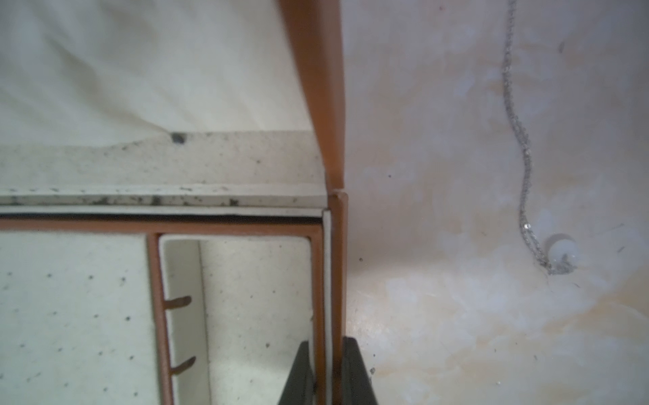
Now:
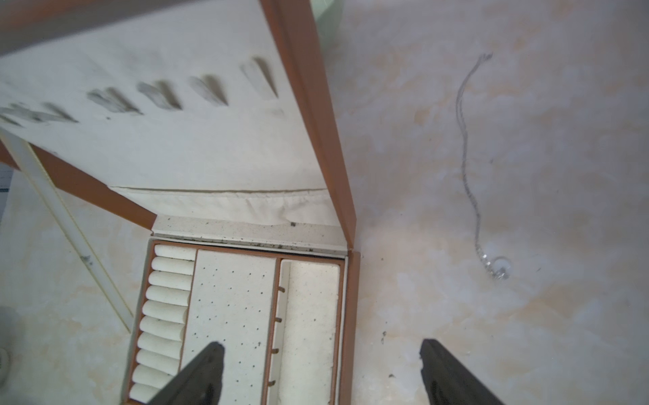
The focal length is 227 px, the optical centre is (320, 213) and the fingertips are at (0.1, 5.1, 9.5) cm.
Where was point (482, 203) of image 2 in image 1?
[533, 140]
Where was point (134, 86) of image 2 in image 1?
out of view
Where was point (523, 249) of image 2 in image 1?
[597, 217]
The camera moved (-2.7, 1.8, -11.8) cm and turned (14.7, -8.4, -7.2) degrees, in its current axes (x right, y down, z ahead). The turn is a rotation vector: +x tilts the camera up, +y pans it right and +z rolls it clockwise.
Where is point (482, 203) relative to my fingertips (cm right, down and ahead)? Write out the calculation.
Match in image 1: (533, 140)
Lens distortion: small
Corrected for the turn = (533, 140) rotated by (-14.7, 8.4, 7.2) degrees = (601, 226)
Shift in x = 601 - 482 = 119 px
Pixels from centre = 601 - 320 = 281 px
Depth = (focal length · move right - pixels from centre · move ahead) / shift = (227 · (-2.7) - 281 · (-11.8)) / 119 = (-612.9 - (-3315.8)) / 119 = 2702.9 / 119 = 22.7 cm
Right of the camera = (x - centre x) · depth / focal length = (482 - 320) · 22.7 / 227 = 16.2 cm
Down from the camera = (y - centre y) · depth / focal length = (203 - 213) · 22.7 / 227 = -1.0 cm
Offset = (right, down, depth) - fingertips = (16.2, -1.0, 22.7) - (0.1, 5.1, 9.5) = (16.1, -6.1, 13.2) cm
Is that point where the fingertips would close? no
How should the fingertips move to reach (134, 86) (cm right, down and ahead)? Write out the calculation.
Match in image 1: out of view, so can't triangulate
Depth by eye ≈ 9.5 cm
Right of the camera ≈ -7.8 cm
Down from the camera ≈ -4.9 cm
Offset = (right, down, depth) - fingertips = (-7.8, -4.9, 9.5) - (0.1, 5.1, 9.5) = (-7.9, -10.0, 0.0) cm
Is that point where the fingertips would close? no
